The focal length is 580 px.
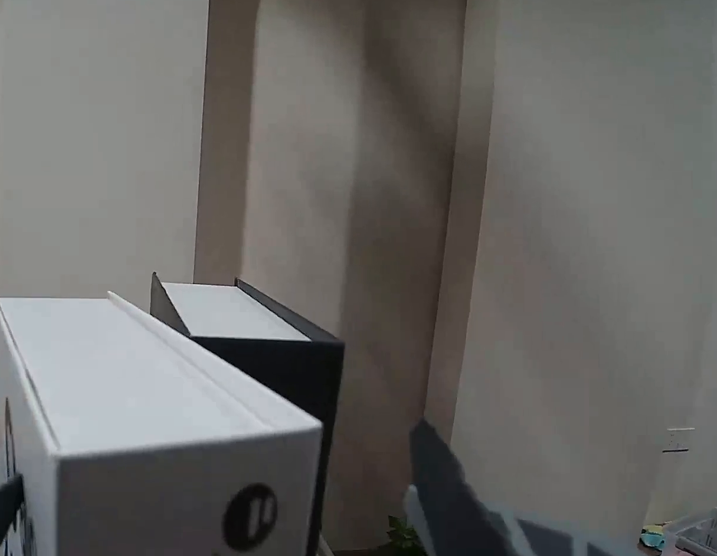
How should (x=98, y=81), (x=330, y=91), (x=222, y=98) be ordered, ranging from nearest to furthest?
1. (x=98, y=81)
2. (x=222, y=98)
3. (x=330, y=91)

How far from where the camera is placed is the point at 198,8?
1.367m

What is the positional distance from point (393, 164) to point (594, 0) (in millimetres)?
758

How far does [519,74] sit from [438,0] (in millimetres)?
349

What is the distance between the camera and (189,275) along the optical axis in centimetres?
142.1

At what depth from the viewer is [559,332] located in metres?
1.828

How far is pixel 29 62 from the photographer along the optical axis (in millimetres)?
1235

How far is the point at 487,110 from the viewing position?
169.6cm

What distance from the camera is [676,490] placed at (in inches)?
95.12

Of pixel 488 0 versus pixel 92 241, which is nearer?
pixel 92 241

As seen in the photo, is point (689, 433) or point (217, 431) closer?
point (217, 431)

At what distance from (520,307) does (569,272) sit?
0.192 metres

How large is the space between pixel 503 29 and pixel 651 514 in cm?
195.4

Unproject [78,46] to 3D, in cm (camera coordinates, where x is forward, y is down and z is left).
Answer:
(127.2, -56.6, 64.1)

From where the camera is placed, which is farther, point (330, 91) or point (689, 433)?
point (689, 433)

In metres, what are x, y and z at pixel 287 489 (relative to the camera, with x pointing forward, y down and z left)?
(0.098, 0.037, 0.011)

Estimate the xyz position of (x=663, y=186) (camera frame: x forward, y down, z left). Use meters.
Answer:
(1.915, -0.289, -0.955)

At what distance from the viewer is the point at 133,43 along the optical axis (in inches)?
51.96

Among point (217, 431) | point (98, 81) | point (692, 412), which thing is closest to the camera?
point (217, 431)

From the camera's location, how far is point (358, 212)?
177.5 centimetres

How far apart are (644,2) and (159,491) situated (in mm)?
2164

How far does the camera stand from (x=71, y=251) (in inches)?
51.55

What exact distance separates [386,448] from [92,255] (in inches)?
44.05
